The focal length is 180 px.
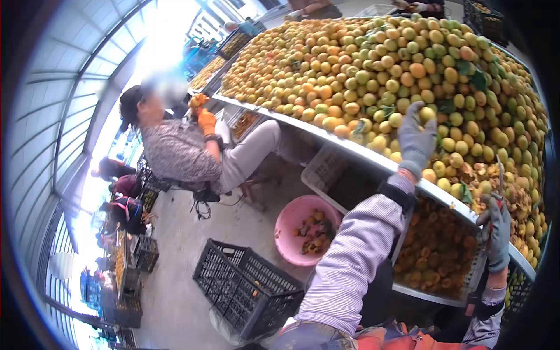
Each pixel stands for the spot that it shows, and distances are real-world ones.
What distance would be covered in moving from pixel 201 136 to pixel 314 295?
0.787 metres

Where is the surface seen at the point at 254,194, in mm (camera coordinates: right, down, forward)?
(-201, 132, 1232)

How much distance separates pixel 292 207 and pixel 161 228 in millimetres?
1905

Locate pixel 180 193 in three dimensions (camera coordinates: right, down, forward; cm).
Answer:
(-121.7, 22.3, 187.6)

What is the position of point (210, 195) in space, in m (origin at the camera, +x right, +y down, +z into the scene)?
(-0.386, 0.108, 0.894)

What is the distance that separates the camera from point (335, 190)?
953 millimetres

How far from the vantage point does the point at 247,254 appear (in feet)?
3.366

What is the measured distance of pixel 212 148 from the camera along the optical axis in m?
0.744

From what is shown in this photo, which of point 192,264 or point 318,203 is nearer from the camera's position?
point 318,203

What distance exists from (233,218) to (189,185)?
597mm

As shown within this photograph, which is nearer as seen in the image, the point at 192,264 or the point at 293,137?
the point at 293,137

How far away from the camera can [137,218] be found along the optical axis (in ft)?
5.813

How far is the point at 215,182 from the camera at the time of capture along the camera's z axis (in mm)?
808

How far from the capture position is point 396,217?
0.235 meters

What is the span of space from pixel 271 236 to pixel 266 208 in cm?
19.2

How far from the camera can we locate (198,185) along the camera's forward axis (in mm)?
779

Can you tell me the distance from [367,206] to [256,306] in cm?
56.5

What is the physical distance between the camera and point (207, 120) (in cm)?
78.0

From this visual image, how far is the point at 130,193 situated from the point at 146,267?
1273 mm

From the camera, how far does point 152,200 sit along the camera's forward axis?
2.298m
